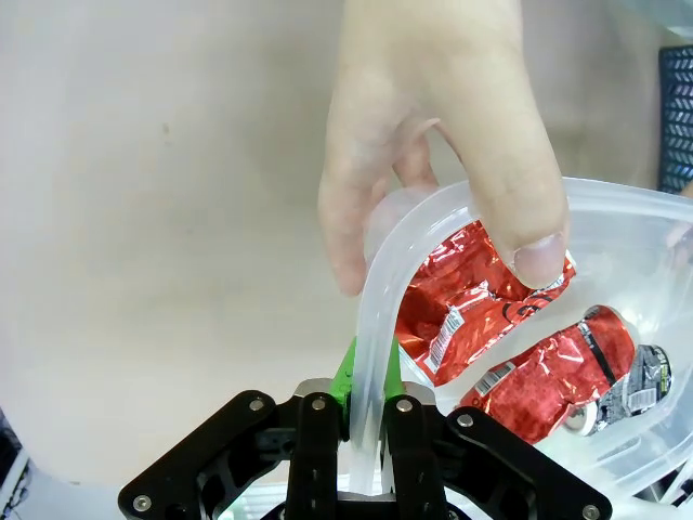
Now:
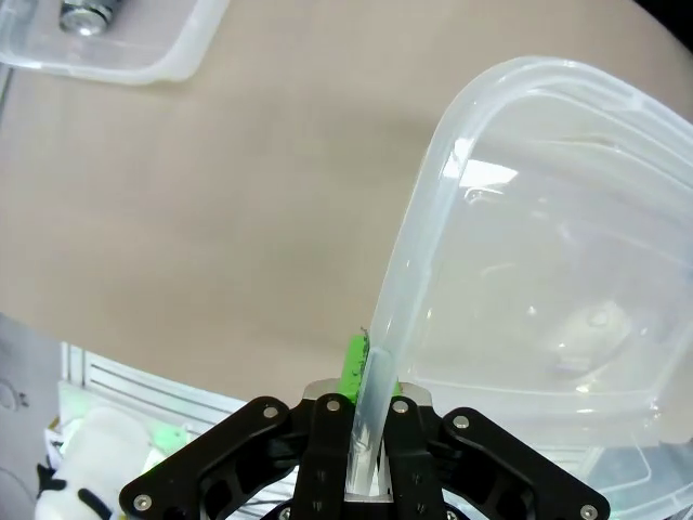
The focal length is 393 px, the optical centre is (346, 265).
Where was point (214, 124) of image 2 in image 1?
[145, 312]
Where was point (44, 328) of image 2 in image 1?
[97, 480]
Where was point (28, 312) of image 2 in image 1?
[78, 473]
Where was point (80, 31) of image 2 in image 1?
out of view
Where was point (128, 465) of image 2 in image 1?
out of view
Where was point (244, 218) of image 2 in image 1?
[207, 374]
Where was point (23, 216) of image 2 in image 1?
[36, 414]
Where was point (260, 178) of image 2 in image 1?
[205, 342]
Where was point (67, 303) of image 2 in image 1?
[105, 462]
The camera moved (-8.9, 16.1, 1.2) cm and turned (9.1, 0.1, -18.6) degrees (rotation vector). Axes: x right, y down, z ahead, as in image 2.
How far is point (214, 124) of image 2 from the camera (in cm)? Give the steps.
In image 1: (145, 312)
Lens distortion: too large to triangulate
Depth by eye: about 32.5 cm
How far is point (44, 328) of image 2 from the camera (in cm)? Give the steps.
In image 1: (97, 480)
Lens distortion: too large to triangulate
Depth by eye: about 35.5 cm
